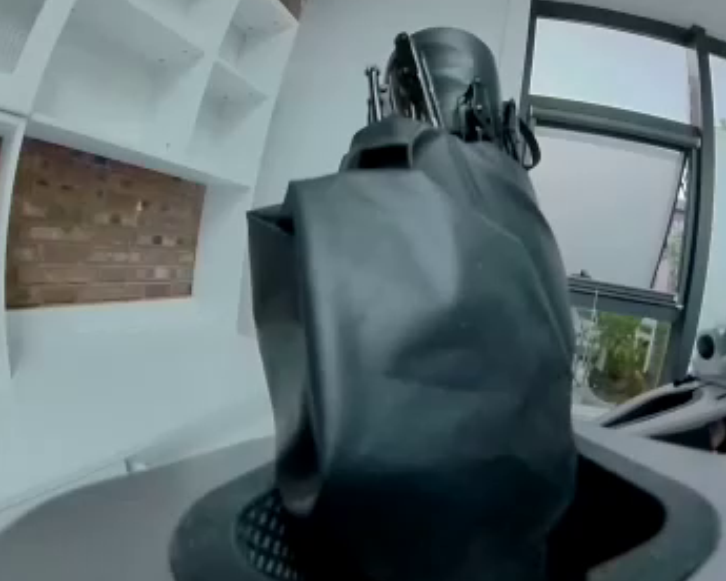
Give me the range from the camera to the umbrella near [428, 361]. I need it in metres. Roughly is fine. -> 0.06 m, roughly.
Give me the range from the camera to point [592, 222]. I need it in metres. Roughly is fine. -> 1.27 m, roughly.
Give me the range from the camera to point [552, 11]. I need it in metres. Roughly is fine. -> 1.14 m, roughly.
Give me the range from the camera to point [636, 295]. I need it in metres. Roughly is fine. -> 1.05 m, roughly.
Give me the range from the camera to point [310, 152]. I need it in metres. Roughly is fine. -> 1.37 m, roughly.
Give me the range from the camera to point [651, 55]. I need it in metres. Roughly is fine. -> 0.96 m, roughly.
